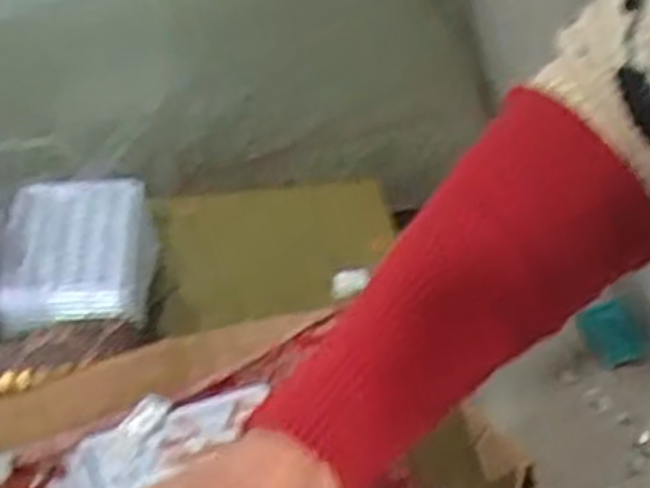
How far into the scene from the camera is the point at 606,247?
15.15 inches

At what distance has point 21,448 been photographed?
600mm

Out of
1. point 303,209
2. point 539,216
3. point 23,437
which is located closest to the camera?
point 539,216

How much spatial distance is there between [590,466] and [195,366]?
113.8 centimetres

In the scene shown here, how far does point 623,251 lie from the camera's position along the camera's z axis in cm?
38.7

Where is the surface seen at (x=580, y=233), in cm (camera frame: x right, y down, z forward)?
(10.3, -0.4, 38.0)

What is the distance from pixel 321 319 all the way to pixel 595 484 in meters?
1.06

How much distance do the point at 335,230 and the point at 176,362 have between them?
217 mm

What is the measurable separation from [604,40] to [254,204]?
1.584 ft

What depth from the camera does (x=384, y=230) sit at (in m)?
0.83

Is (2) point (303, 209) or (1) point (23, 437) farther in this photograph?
(2) point (303, 209)

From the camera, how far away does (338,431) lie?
30.5cm

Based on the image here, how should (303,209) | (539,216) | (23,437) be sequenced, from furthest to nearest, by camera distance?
(303,209), (23,437), (539,216)

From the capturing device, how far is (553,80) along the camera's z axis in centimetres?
38.8

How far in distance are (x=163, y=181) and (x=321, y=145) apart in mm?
276

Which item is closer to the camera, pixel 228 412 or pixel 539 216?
pixel 539 216

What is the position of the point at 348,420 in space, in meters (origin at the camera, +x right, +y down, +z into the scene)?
(0.008, 0.058, 0.308)

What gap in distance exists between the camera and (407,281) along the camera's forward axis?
1.169 feet

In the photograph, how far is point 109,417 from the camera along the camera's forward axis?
2.056ft

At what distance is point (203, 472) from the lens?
0.990ft

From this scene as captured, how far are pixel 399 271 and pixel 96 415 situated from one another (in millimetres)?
336

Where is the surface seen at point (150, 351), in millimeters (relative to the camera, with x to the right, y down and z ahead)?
(-118, 73, 642)
